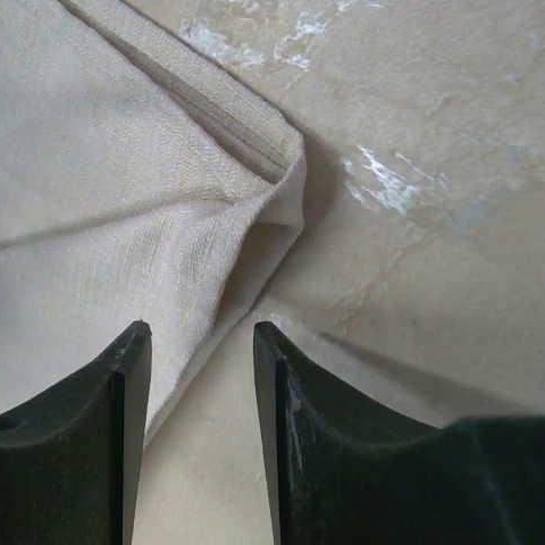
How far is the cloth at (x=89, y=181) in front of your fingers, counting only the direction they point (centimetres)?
7.7
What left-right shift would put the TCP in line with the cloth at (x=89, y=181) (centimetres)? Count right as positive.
-4.7
